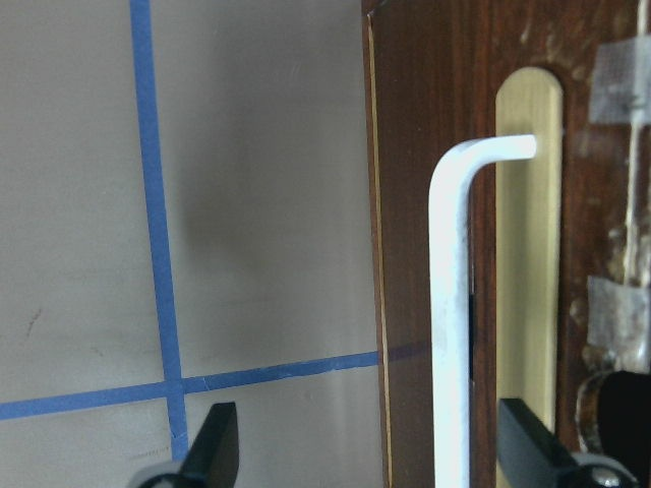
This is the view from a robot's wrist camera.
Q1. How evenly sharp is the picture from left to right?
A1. The left and middle are fairly sharp, while the far right edge looks blurry.

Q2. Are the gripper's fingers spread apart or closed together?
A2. Spread apart.

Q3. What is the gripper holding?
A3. Nothing that can be seen.

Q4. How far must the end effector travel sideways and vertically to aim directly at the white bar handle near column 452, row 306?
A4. 0.027m to the right and 0.039m up.

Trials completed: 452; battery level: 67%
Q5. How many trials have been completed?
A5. 452 trials have been completed.

